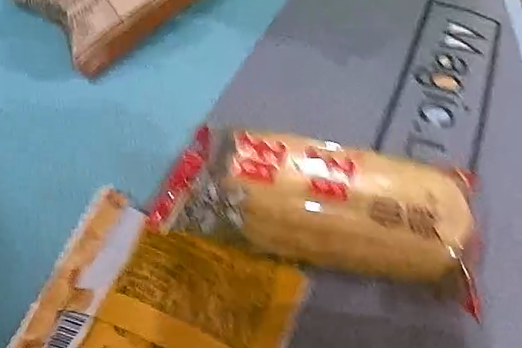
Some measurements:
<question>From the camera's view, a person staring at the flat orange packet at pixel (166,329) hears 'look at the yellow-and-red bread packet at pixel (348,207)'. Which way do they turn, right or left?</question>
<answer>right</answer>
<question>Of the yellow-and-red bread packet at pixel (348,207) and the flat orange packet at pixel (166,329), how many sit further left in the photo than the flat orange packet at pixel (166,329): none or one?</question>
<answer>none</answer>
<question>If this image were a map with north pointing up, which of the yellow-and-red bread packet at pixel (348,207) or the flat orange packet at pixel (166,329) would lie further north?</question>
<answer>the yellow-and-red bread packet</answer>
